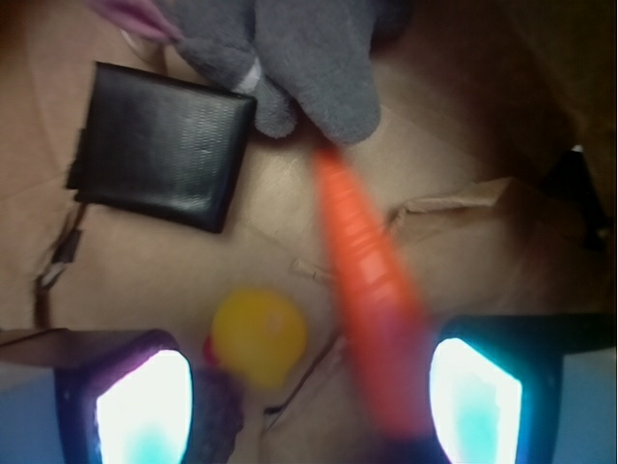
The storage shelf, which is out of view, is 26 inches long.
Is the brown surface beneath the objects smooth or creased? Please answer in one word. Creased
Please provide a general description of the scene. Several objects rest on a brown, creased surface that resembles paper, including a grey plush toy, a black rectangular item, an orange carrot-shaped object and a rounded yellow object. Two brightly glowing gripper tips are visible at the lower left and lower right of the view.
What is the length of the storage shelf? 26 inches
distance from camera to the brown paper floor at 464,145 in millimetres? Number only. 132
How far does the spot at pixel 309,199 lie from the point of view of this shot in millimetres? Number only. 133
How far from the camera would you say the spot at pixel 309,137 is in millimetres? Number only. 131
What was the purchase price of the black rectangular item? The price of the black rectangular item cannot be determined from the photo.
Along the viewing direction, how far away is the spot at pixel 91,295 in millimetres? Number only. 133
